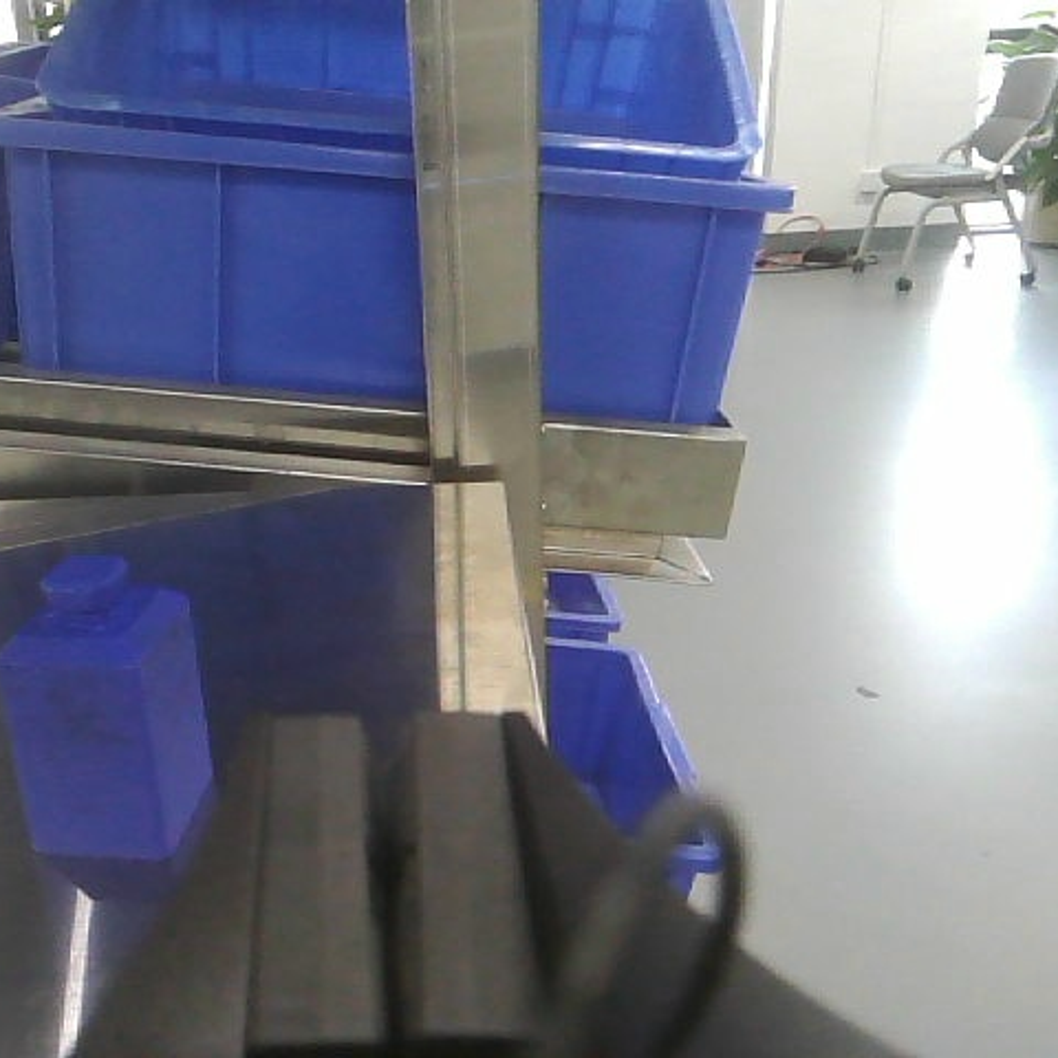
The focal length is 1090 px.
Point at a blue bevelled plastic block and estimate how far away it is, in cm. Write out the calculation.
Position in the image: (102, 682)
Endpoints: (81, 556), (124, 859)
Apparent size = sqrt((124 - 81)^2 + (859 - 556)^2) = 306 px
Real size: about 9.3 cm
Depth = focal length * real size / apparent size = 1090 * 9.3 / 306 = 33.1 cm
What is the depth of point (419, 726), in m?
0.111
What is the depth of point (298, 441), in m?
0.659
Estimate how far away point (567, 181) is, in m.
0.611
